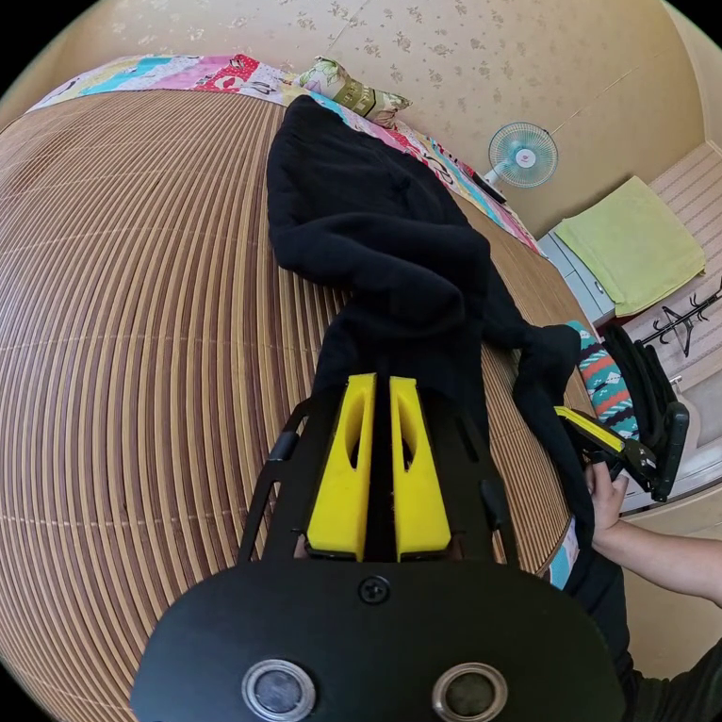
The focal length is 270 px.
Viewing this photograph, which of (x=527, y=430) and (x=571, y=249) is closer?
(x=527, y=430)

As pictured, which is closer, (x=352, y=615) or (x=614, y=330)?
(x=352, y=615)

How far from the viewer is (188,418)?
0.13 m

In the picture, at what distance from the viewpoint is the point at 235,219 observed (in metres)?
0.22

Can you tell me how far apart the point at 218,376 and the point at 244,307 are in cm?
5.8

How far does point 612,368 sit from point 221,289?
840 millimetres

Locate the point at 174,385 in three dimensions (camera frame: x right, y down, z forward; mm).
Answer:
(-108, 12, 134)

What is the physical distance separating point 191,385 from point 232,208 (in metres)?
0.19

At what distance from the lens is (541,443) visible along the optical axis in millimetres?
295

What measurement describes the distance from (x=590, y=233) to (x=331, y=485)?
2.68 metres

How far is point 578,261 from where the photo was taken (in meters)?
1.67

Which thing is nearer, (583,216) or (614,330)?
(614,330)

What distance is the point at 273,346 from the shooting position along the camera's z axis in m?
0.18

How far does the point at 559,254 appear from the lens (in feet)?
5.93

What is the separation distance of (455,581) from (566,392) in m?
0.58

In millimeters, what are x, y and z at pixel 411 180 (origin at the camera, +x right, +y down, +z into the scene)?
(91, -356, 453)

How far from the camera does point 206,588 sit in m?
0.04

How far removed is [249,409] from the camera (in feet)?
0.49

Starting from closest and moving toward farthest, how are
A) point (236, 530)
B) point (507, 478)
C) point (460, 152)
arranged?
point (236, 530) < point (507, 478) < point (460, 152)

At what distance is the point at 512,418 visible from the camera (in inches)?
11.20

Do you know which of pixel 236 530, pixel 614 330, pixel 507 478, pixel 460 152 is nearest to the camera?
pixel 236 530

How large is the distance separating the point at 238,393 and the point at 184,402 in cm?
3.3

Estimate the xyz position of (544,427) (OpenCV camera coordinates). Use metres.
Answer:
(0.240, 0.084, 0.290)
